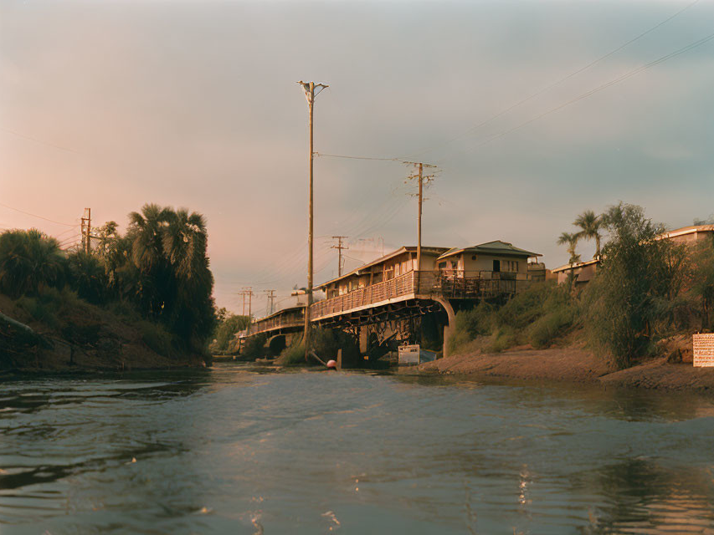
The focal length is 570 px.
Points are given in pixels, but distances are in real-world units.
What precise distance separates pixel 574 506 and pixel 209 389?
1274 centimetres

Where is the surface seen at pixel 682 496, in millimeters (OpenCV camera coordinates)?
(2648, 1862, 4654)

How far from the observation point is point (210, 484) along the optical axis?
16.4ft

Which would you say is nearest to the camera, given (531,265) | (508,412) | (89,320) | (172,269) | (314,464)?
(314,464)

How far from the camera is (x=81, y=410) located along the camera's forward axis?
9995mm

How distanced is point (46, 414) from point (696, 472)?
9185 mm

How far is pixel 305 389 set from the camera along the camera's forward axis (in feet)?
52.6

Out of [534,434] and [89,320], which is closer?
[534,434]

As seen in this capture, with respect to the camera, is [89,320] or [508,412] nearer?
[508,412]

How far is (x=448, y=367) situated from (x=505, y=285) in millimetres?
11211

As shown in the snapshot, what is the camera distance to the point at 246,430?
8.14 meters

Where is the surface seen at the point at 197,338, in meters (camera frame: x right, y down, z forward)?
(-10.84, 4.89, 39.12)

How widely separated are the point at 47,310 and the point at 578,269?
101ft

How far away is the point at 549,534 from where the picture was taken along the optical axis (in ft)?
12.3

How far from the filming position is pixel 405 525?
397cm

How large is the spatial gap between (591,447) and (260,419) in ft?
16.6

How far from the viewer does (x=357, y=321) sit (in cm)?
4972

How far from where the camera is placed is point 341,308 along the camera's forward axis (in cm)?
4700

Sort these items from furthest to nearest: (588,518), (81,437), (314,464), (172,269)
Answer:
(172,269) → (81,437) → (314,464) → (588,518)

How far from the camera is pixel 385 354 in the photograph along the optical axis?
184ft

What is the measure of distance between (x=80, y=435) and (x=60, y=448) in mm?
964

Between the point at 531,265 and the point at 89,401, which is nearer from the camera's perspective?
the point at 89,401

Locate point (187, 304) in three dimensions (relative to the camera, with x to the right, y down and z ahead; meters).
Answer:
(-11.20, 2.46, 37.81)
